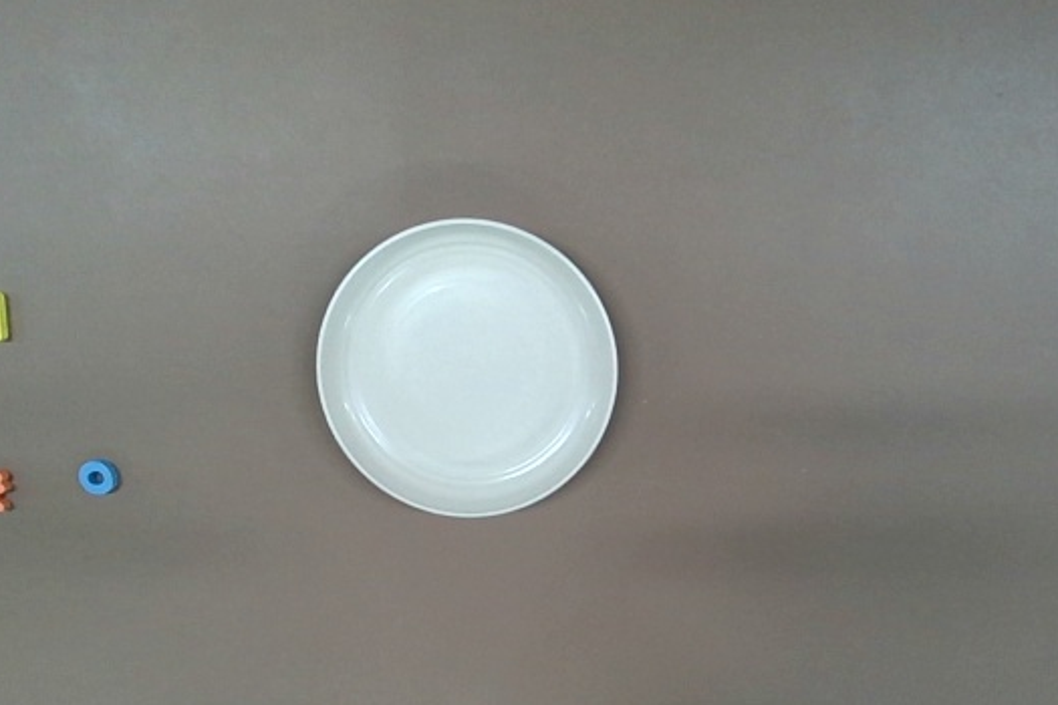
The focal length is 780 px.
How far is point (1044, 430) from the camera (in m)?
0.55
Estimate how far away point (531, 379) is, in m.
0.54
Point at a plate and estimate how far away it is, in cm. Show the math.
Pixel: (468, 357)
Opposite edges: (317, 368), (615, 368)
Apparent size = 615 - 317 = 298 px
Physical size ≈ 19.8 cm
Distance from the camera = focal length · physical size / apparent size = 780 · 19.8 / 298 = 51.8 cm
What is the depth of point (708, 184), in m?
0.50
